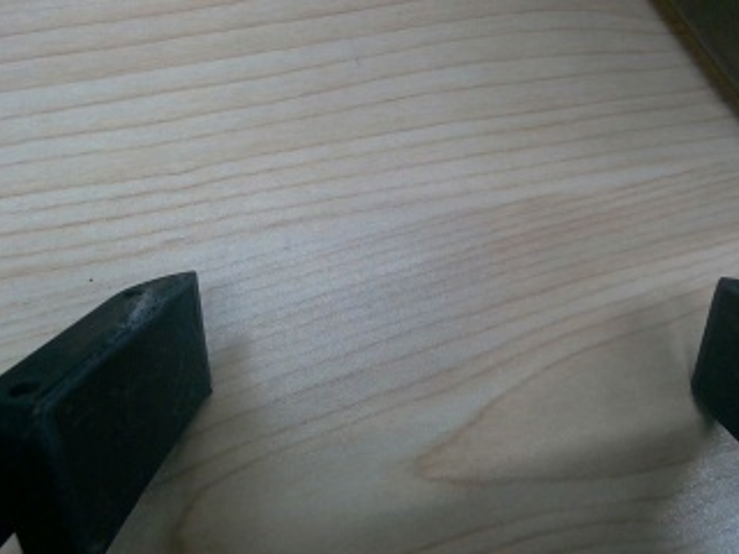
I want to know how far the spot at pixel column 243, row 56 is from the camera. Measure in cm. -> 13.7
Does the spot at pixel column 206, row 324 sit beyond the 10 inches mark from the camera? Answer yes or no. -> no
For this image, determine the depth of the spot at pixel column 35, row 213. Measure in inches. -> 4.7
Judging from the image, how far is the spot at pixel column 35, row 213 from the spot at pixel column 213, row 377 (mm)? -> 60
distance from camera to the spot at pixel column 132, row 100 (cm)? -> 13.2
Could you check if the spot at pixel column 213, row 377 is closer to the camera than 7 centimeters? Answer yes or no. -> no
